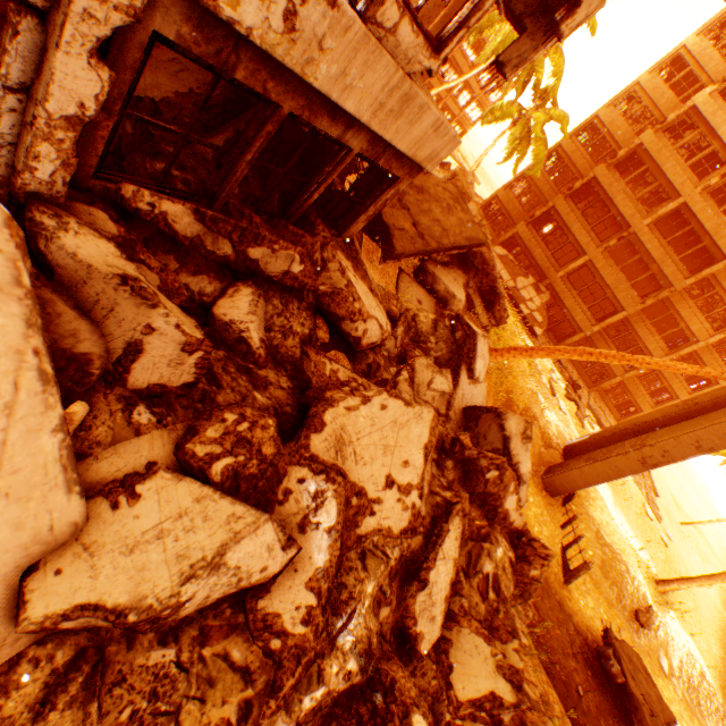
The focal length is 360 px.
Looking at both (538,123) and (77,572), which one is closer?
(77,572)

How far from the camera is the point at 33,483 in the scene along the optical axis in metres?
2.55

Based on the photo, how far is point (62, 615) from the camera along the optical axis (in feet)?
8.02

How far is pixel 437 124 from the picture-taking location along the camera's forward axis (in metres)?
5.23

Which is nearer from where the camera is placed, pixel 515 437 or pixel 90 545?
pixel 90 545

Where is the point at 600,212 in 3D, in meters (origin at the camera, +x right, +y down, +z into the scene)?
(23.28, -14.73, 35.56)

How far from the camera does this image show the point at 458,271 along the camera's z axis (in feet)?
38.0

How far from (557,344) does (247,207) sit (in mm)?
29383

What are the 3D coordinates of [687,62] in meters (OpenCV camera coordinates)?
(23.53, -21.72, 26.28)

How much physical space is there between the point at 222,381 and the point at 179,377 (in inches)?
28.2

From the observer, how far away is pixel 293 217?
5.75 m

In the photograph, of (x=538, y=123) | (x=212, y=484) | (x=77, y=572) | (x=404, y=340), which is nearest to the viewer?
(x=77, y=572)

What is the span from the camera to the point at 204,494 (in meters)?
3.27

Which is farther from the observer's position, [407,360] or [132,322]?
[407,360]

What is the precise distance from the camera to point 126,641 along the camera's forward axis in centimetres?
298

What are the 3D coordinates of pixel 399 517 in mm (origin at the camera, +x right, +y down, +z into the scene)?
(449, 1886, 4422)

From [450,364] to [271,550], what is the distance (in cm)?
576

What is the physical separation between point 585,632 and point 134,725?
1686 centimetres

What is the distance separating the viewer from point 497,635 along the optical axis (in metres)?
4.76

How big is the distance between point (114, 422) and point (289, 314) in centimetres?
243

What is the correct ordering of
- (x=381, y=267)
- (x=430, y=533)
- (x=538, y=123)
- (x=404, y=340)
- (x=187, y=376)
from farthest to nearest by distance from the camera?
(x=538, y=123)
(x=381, y=267)
(x=404, y=340)
(x=430, y=533)
(x=187, y=376)

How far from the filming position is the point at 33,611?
95.0 inches

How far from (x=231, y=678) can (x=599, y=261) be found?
31591 millimetres
